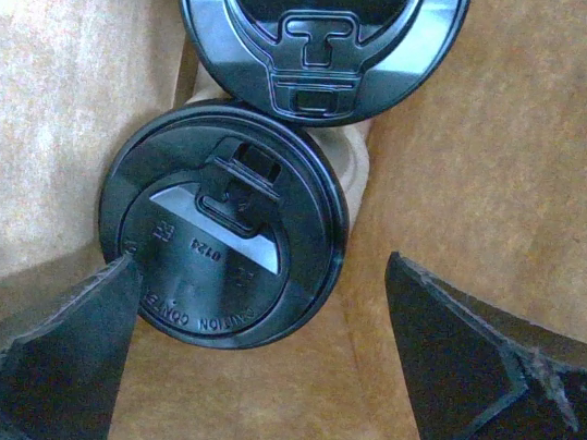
The point at (230, 47) lies at roughly 130mm from the camera.
The camera is separated from the point at (503, 334) by 88mm.
In this image, the depth of the point at (17, 318) is roughly 92mm.
The point at (358, 64) has a depth from the camera of 130mm.
The range from the camera to the point at (206, 121) is 142mm.
In the real scene, the point at (17, 318) and the point at (503, 334) are separated by 94mm, point to point.
The depth at the point at (114, 271) is 125mm.
